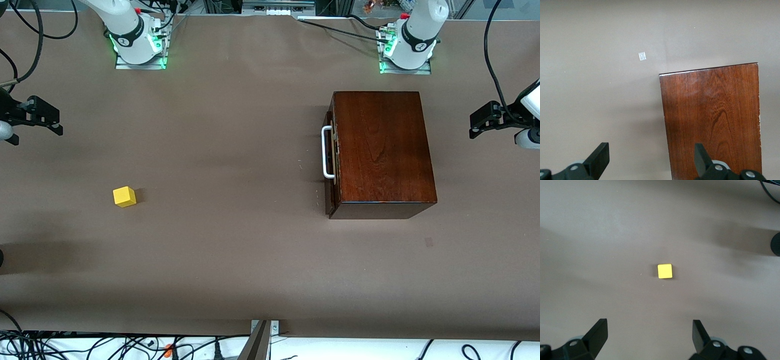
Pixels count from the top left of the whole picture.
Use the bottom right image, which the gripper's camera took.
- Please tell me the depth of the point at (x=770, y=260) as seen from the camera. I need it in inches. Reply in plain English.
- The distance between the lens and the point at (x=770, y=260) is 22 in.
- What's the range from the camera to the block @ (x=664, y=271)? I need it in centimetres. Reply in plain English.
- The block @ (x=664, y=271) is at a depth of 53 cm.
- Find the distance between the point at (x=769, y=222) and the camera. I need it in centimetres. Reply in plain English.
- The depth of the point at (x=769, y=222) is 53 cm.
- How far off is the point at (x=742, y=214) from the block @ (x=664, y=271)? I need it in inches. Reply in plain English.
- The estimated distance from the point at (x=742, y=214) to the block @ (x=664, y=271) is 14 in.
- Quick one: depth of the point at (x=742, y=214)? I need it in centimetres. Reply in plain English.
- From where the picture was taken, the point at (x=742, y=214) is about 54 cm away.
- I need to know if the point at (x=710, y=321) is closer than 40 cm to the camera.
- no
